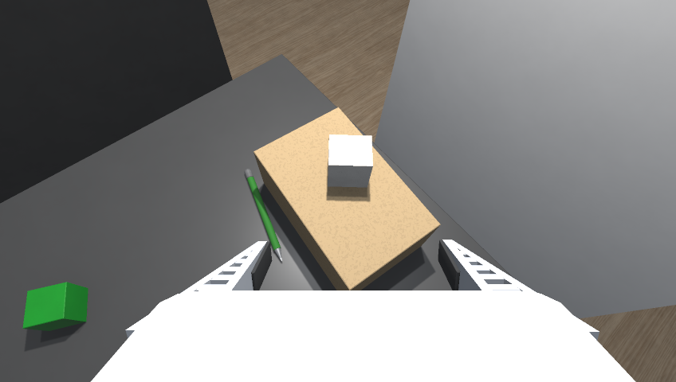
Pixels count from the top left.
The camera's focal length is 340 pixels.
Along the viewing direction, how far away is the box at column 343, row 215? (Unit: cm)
34.4 centimetres or so.

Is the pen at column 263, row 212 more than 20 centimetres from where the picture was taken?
yes

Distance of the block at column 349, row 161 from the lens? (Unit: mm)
Close to 320 millimetres.

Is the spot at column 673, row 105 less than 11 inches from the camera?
no

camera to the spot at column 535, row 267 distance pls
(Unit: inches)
I'd estimate 34.4 inches.

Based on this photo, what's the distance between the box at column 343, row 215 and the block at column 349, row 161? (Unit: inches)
2.3 inches

